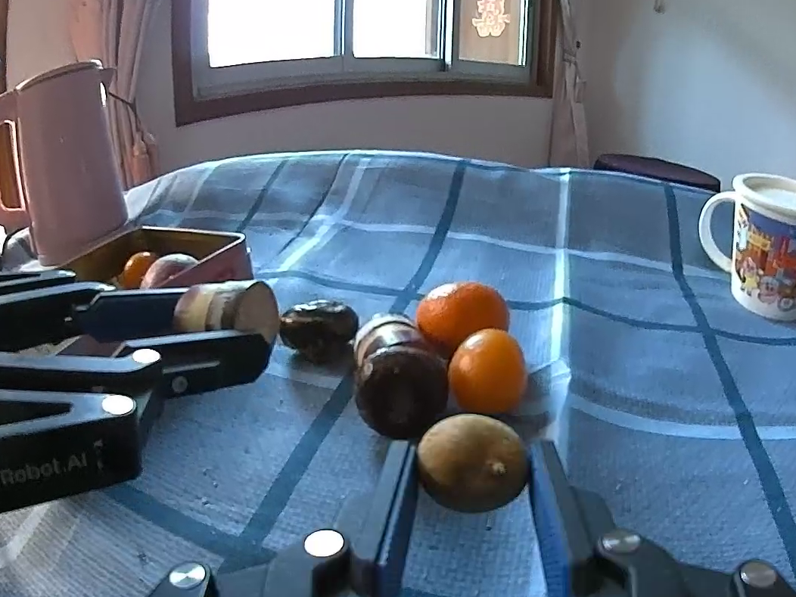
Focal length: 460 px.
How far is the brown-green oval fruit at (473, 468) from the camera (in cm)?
11.9
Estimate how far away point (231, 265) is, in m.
0.26
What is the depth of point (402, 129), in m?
1.61
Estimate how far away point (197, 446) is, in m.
0.18
